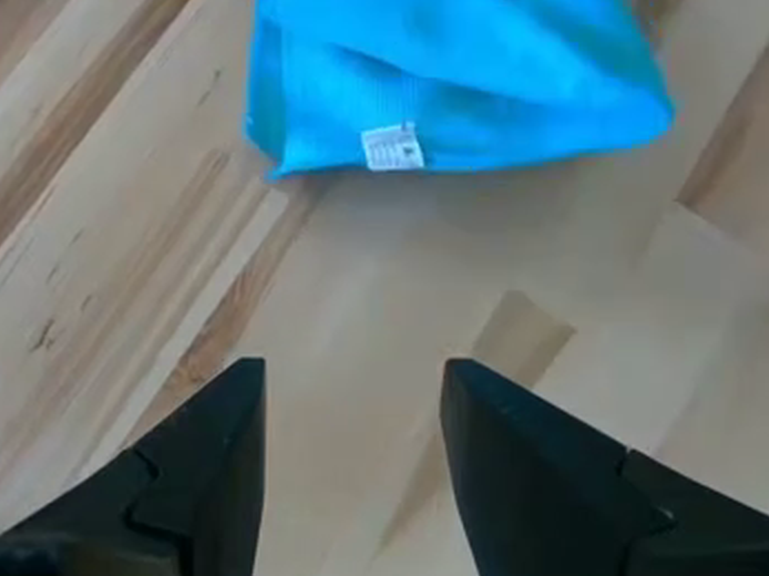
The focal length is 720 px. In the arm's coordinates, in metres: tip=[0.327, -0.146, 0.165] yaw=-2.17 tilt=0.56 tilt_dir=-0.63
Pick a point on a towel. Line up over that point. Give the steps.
Towel: pixel (439, 29)
Spot straight below the gripper: (319, 413)
Offset right in the picture ≈ 0.041 m
Offset up in the picture ≈ 0.130 m
Picture right, in the arm's axes = (cos(yaw), sin(yaw)) = (cos(-2.17), sin(-2.17)) = (-0.564, -0.826)
Picture up, in the arm's axes = (-sin(yaw), cos(yaw)) = (0.826, -0.564)
Move = offset right × picture right + offset up × picture up = 0.041 × (-0.564, -0.826) + 0.130 × (0.826, -0.564) = (0.084, -0.107) m
New position = tip + move = (0.327, -0.146) + (0.084, -0.107) = (0.411, -0.253) m
Distance to move = √(0.084² + (-0.107)²) = 0.136 m
Lined up to begin with (within 0.02 m)? 0.136 ≥ 0.02, so no
